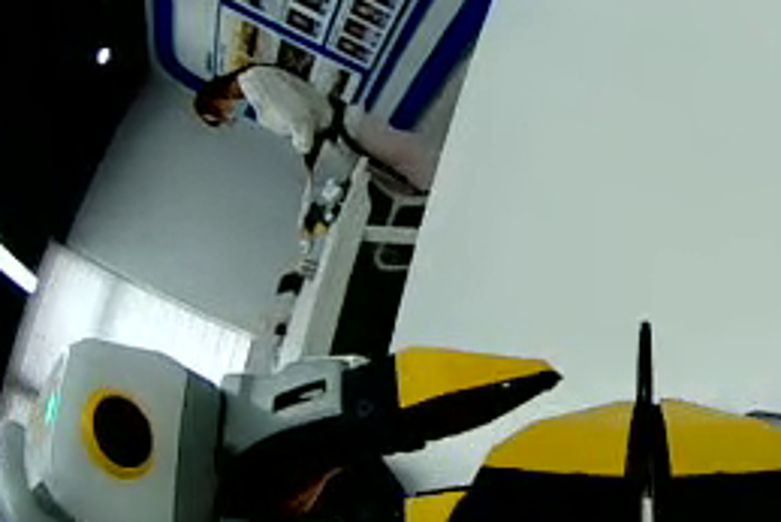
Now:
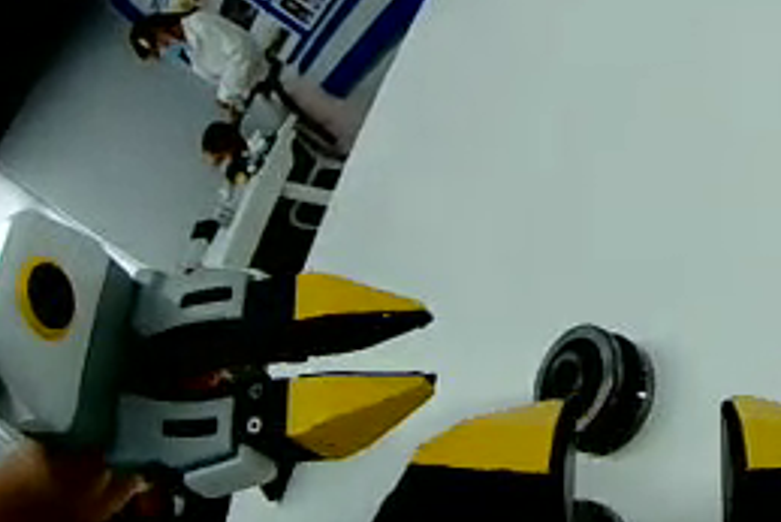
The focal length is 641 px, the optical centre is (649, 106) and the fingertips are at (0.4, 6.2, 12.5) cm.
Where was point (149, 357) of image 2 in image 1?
[246, 473]
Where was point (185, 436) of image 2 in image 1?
out of view
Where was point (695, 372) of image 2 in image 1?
out of view
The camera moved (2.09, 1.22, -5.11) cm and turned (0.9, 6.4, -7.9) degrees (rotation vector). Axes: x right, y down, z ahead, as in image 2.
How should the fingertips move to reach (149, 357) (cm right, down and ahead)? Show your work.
In image 1: (246, 473)
Lens distortion: too large to triangulate
Depth by eye ~ 17.0 cm
Right of the camera ~ -18.6 cm
Down from the camera ~ 9.3 cm
Offset = (right, down, depth) - fingertips = (-18.6, 9.3, 17.0) - (0.4, 6.2, 12.5) = (-19.0, 3.1, 4.5) cm
Between the fingers? no
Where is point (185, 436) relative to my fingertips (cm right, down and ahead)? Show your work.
In image 1: out of view, so can't triangulate
Depth by eye ~ 14.9 cm
Right of the camera ~ -15.3 cm
Down from the camera ~ 10.9 cm
Offset = (right, down, depth) - fingertips = (-15.3, 10.9, 14.9) - (0.4, 6.2, 12.5) = (-15.7, 4.7, 2.4) cm
Between the fingers? no
